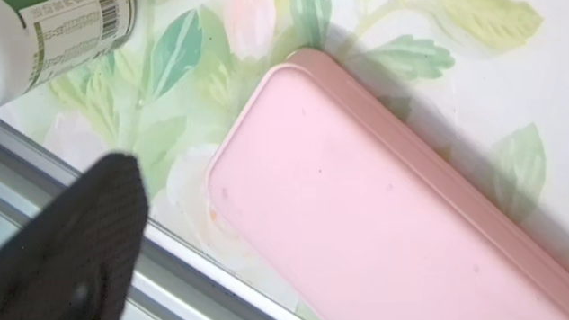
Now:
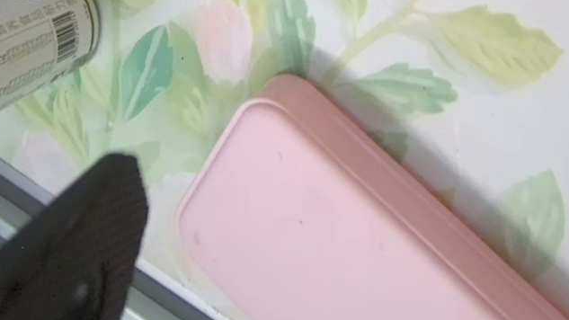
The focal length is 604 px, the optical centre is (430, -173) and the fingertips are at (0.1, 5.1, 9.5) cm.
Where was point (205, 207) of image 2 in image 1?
[234, 162]
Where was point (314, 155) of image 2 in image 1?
[334, 110]
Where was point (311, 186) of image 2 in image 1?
[331, 139]
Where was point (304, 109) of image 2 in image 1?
[323, 73]
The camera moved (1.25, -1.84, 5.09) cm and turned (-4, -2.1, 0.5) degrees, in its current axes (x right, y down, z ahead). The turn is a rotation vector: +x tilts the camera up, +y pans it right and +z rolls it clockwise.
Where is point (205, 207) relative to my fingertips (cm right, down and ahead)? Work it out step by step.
Match in image 1: (234, 162)
Lens distortion: small
Corrected for the turn = (234, 162) rotated by (4, 2.1, -0.5) degrees = (267, 107)
Disparity in y = 107 − 207 = -100 px
Pixels from centre = 107 − (-173) = 280 px
Depth = (focal length × move down − pixels from centre × move ahead) / disparity = (604 × (-1.84) − 280 × 5.09) / (-100) = (-1111.36 − 1425.2) / (-100) = -2536.56 / (-100) = 25.4 cm
Right of the camera ≈ -9.5 cm
Down from the camera ≈ 14.9 cm
Offset = (right, down, depth) − fingertips = (-9.5, 14.9, 25.4) − (0.1, 5.1, 9.5) = (-9.6, 9.8, 15.9) cm
Would closing now pinch that exact spot? no
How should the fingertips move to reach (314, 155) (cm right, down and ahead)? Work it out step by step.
Match in image 1: (334, 110)
Lens distortion: small
Corrected for the turn = (334, 110) rotated by (4, 2.1, -0.5) degrees = (361, 60)
Disparity in y = 60 − 155 = -95 px
Pixels from centre = 60 − (-173) = 233 px
Depth = (focal length × move down − pixels from centre × move ahead) / disparity = (604 × (-1.84) − 233 × 5.09) / (-95) = (-1111.36 − 1185.97) / (-95) = -2297.33 / (-95) = 24.2 cm
Right of the camera ≈ -4.6 cm
Down from the camera ≈ 12.3 cm
Offset = (right, down, depth) − fingertips = (-4.6, 12.3, 24.2) − (0.1, 5.1, 9.5) = (-4.7, 7.2, 14.7) cm
Would closing now pinch that exact spot? no
